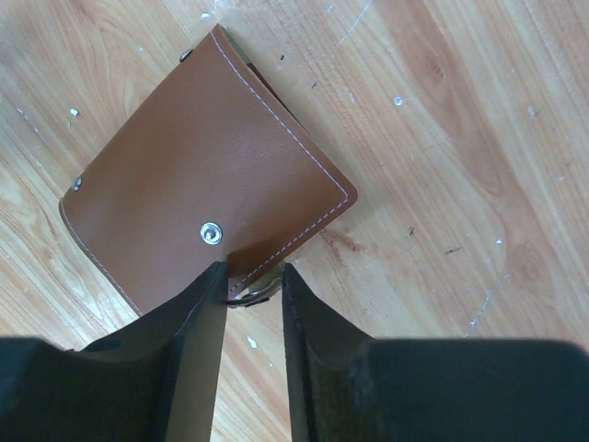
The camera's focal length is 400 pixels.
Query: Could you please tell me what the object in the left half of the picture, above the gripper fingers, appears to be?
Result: A brown leather-like wallet or cardholder
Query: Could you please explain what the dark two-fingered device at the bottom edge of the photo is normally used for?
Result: It is normally used for grasping and holding objects.
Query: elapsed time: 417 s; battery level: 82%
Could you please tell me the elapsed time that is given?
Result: 417 s
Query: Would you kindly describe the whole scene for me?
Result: A brown, leather-like folded case with pale stitching and metal snaps lies on a worn, light wood-grain surface. Two dark gripper fingers reach in from the bottom of the view, close to the case's lower edge. The surface around it has scratches and small pale marks.
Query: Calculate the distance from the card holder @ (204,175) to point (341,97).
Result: ~58 millimeters
